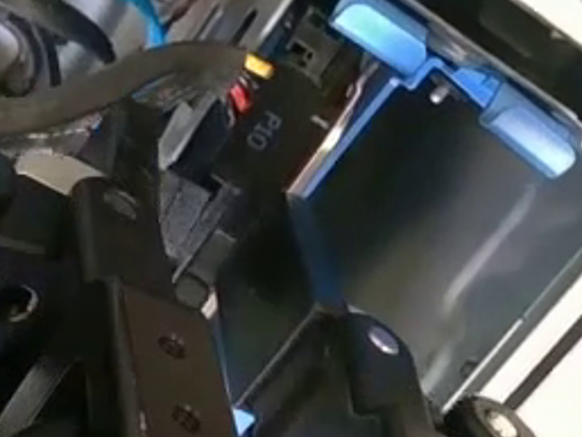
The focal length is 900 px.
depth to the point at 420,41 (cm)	15.0
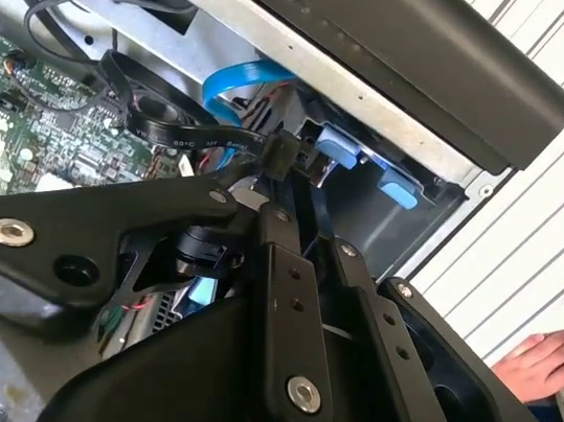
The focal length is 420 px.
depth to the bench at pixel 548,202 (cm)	35.1
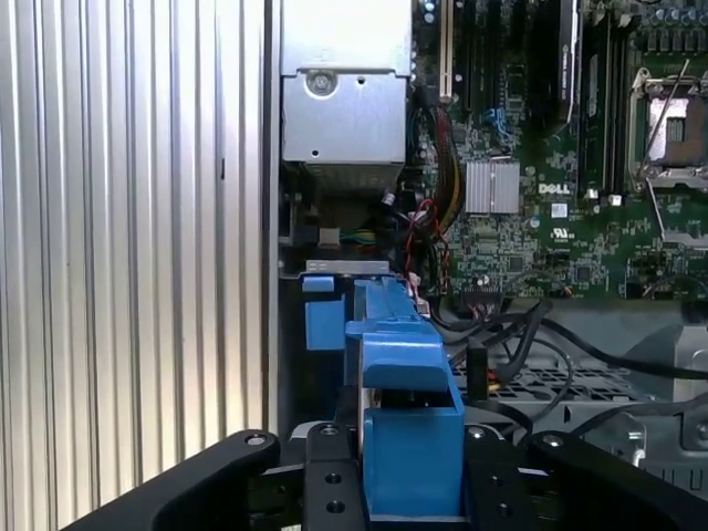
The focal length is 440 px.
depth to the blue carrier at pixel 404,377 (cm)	9.6
